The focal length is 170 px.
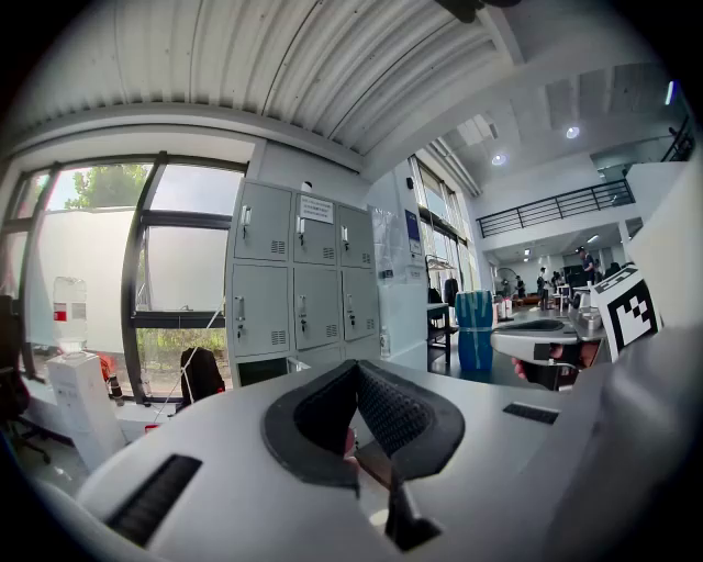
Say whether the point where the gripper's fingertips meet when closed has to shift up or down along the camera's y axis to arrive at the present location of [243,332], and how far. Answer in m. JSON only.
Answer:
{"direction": "down", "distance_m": 0.176}

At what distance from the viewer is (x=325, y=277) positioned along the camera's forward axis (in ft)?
3.014

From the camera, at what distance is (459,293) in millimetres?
1670

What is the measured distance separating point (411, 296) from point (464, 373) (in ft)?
3.927

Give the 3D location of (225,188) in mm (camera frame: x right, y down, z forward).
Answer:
(-1217, -882, 1229)

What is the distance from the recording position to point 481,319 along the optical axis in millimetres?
1494

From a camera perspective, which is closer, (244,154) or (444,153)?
(244,154)

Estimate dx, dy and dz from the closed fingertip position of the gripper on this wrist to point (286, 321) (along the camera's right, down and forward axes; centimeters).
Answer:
(-33.5, 14.5, 65.2)

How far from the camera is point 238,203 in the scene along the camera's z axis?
675 mm

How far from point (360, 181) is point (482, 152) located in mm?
5071

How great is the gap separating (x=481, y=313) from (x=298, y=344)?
5.921ft

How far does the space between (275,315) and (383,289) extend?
716mm

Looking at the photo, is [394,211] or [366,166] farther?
[394,211]

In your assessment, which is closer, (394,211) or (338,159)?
(338,159)

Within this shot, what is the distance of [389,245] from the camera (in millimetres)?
1342

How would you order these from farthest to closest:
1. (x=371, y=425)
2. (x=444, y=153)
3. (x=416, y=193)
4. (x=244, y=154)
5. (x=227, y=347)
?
(x=444, y=153) > (x=416, y=193) > (x=244, y=154) > (x=227, y=347) > (x=371, y=425)

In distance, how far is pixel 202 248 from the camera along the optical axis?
110.3 cm

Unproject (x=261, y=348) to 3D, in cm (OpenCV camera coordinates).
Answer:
(-42.1, 31.4, 67.6)

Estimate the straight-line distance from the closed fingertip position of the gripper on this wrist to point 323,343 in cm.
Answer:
81.8

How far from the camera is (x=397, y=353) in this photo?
3.559 feet

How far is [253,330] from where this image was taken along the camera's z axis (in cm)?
66.6

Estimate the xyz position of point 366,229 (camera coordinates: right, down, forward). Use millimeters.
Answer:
(92, -362, 1153)

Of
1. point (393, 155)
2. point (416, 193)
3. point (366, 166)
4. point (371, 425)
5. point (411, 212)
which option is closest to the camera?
point (371, 425)

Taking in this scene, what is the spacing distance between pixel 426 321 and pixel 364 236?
90.0 cm

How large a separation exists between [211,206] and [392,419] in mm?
1817

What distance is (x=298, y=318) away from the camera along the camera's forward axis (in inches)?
31.16

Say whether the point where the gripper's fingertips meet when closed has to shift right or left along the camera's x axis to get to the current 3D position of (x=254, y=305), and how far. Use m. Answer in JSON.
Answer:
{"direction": "left", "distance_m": 0.459}
